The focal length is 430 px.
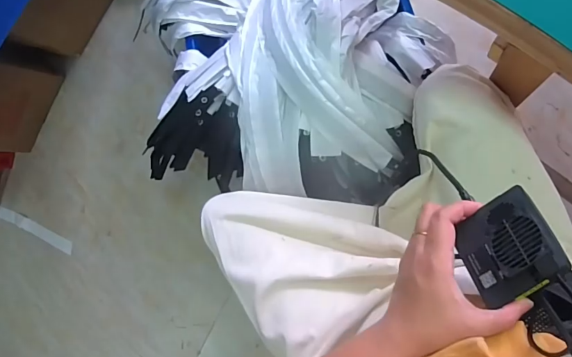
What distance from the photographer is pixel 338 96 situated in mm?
580

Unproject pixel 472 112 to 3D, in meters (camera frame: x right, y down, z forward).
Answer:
(0.215, -0.083, 0.465)

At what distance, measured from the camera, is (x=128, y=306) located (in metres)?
1.24

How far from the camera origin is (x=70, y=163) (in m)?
1.33

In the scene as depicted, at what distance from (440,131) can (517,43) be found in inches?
5.98

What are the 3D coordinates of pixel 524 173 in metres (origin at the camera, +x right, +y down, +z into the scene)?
(0.267, -0.012, 0.428)

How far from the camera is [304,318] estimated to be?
47.6 cm

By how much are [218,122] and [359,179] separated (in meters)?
0.25

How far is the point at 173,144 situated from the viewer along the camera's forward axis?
74.2 cm

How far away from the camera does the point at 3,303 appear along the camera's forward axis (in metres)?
1.54

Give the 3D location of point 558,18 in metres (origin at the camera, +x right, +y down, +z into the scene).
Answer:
(0.238, -0.159, 0.314)

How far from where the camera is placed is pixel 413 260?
1.015 feet

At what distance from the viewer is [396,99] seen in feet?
2.05

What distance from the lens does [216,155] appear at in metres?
0.73
